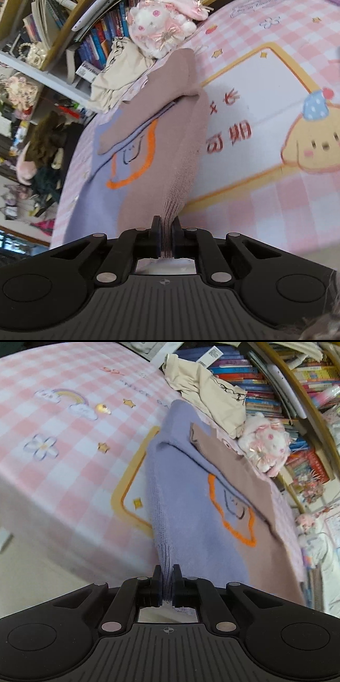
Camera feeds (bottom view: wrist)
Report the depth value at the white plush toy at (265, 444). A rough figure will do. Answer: 0.55 metres
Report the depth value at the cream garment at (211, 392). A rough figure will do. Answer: 0.52 metres
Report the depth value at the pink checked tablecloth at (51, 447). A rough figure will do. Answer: 0.17 metres
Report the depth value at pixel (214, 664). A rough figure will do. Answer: 0.04 metres
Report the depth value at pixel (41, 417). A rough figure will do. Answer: 0.17 metres
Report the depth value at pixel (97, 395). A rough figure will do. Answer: 0.26 metres
